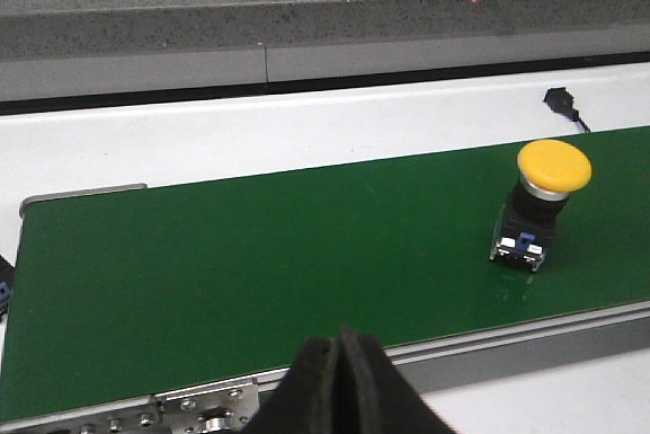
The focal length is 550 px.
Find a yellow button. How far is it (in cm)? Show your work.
Pixel: (553, 166)
Opposite edges: (518, 165), (590, 165)
Apparent size = 590 − 518 = 72 px
Actual size ≈ 3.7 cm
Depth = focal length × actual size / apparent size = 550 × 3.7 / 72 = 28.3 cm
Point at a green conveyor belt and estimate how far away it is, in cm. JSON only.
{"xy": [152, 290], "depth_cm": 32.1}
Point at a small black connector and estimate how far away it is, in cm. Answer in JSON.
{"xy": [558, 98], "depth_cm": 55.4}
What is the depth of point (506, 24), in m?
0.541
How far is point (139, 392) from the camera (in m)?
0.280
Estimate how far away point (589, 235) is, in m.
0.361
